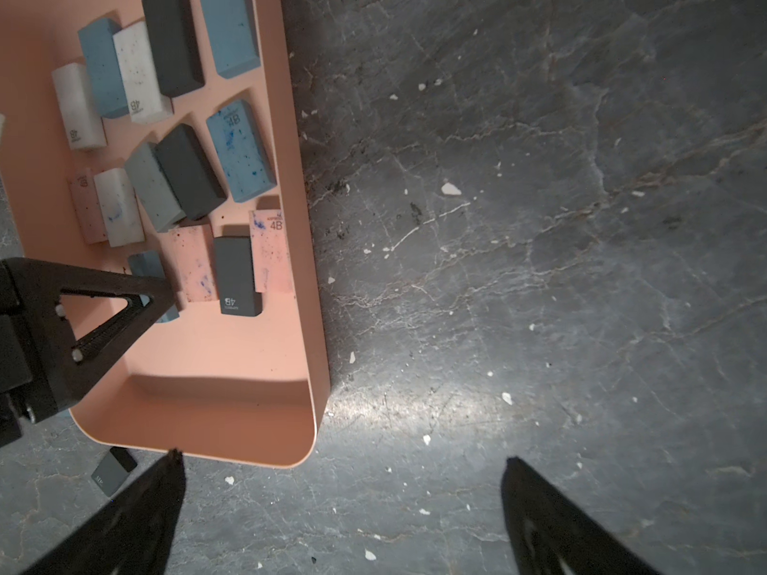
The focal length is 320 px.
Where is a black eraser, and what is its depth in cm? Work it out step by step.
Position in the image: (186, 166)
Endpoints: (168, 181), (209, 161)
Apparent size = √((209 - 168)² + (181 - 161)²) = 46 px
Physical size ≈ 2.8 cm
Depth = focal length · physical size / apparent size = 320 · 2.8 / 46 = 19.5 cm
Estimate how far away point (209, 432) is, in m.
0.207
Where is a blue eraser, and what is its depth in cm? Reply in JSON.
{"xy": [234, 128], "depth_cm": 17.5}
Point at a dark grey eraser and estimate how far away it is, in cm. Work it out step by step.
Position in the image: (169, 20)
Endpoints: (151, 50), (196, 41)
Apparent size = √((196 - 151)² + (50 - 41)²) = 46 px
Physical size ≈ 2.6 cm
Depth = focal length · physical size / apparent size = 320 · 2.6 / 46 = 18.1 cm
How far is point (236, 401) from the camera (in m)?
0.228
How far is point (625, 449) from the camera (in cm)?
16.0
